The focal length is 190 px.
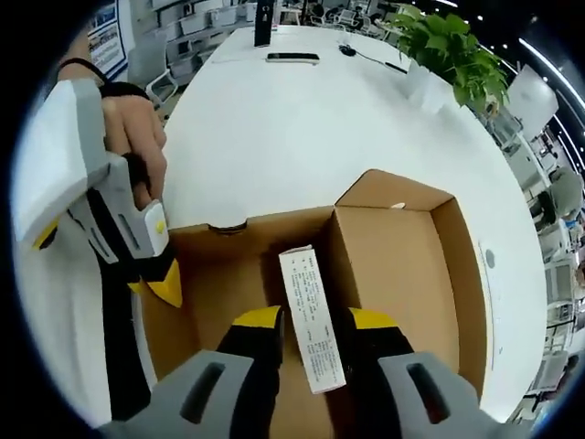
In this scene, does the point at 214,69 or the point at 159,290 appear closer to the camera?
the point at 159,290

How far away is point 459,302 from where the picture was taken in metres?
0.158

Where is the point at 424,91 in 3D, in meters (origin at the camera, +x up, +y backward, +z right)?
(0.346, -0.348, 0.310)

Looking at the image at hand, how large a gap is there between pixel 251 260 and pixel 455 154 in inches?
19.48

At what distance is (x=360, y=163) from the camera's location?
0.902ft

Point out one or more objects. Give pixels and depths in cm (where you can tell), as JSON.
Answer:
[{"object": "dark phone", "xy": [292, 57]}, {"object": "potted green plant", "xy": [449, 56]}, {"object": "white table", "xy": [274, 137], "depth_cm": 27.1}, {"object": "open brown cardboard shoe box", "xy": [403, 264], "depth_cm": 14.0}]

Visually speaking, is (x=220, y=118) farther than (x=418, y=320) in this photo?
Yes

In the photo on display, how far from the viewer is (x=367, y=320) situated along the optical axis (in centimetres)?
9.4

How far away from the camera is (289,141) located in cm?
27.2

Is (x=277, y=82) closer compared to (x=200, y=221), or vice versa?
(x=200, y=221)

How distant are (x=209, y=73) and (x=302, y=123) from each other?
35.6 centimetres

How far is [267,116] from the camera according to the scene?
290mm

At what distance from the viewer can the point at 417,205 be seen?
0.550ft

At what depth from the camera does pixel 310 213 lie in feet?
0.430

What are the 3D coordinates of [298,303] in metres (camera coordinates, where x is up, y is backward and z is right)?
(-0.056, -0.127, -0.006)

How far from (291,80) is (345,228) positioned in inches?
16.14

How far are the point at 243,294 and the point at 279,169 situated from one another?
162 millimetres

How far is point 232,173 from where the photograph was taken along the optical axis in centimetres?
23.9
